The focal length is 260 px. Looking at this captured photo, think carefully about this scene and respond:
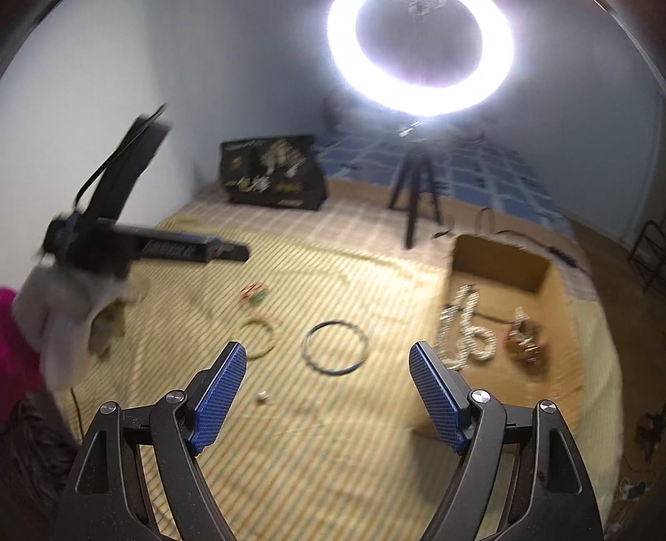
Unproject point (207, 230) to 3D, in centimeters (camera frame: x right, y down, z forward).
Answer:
(-24.0, -9.2, 46.7)

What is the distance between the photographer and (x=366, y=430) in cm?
20.7

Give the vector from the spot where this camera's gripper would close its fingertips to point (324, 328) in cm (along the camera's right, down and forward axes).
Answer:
(-0.5, 2.5, 16.7)

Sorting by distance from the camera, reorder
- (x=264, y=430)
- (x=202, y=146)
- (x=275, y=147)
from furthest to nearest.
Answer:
(x=202, y=146) → (x=275, y=147) → (x=264, y=430)

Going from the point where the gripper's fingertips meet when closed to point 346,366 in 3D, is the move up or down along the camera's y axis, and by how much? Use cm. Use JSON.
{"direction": "down", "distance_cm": 5.8}

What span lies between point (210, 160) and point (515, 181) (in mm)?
1008

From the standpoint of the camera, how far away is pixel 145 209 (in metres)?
0.475

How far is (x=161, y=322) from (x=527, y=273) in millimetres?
538

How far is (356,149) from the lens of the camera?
2.836 ft

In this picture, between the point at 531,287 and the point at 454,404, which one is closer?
the point at 454,404

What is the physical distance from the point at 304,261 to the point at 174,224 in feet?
1.123

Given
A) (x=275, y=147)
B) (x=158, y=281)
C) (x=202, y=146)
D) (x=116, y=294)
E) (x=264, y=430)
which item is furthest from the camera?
(x=202, y=146)

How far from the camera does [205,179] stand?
2.035 ft

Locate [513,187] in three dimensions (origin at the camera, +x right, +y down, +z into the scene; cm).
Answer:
(60.9, -29.1, 64.2)

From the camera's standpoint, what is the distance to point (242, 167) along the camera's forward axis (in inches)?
19.52

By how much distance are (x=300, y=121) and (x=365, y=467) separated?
1116 millimetres

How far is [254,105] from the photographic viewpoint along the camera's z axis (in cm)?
67.3

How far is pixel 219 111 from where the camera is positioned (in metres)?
0.567

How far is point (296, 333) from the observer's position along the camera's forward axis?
295 millimetres

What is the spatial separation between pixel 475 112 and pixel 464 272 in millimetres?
883

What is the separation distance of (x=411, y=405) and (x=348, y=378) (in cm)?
7.0

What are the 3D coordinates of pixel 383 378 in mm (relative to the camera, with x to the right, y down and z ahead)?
(58, 104, 245)

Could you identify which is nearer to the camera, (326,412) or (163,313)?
(326,412)

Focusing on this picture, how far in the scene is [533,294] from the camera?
295 mm

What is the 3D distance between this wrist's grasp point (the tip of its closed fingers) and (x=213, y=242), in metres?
0.124

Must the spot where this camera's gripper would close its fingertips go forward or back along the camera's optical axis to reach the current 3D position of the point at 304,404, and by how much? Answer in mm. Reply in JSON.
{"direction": "forward", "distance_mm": 102}

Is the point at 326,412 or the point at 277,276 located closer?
the point at 326,412
